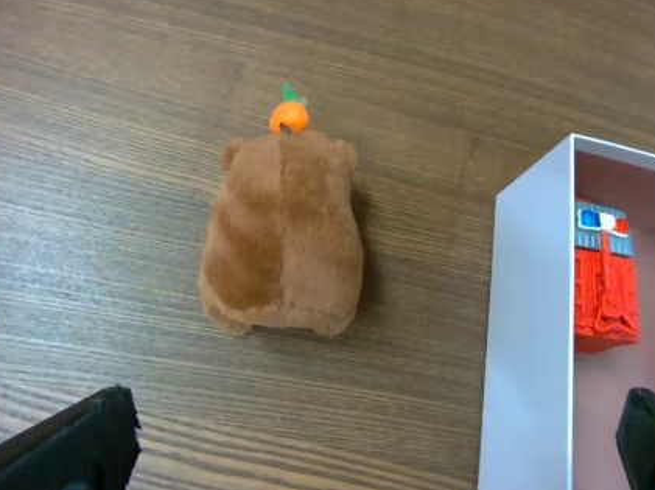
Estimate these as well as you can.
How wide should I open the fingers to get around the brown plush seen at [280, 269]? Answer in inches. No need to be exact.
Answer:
3
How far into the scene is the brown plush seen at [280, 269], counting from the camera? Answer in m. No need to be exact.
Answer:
0.22
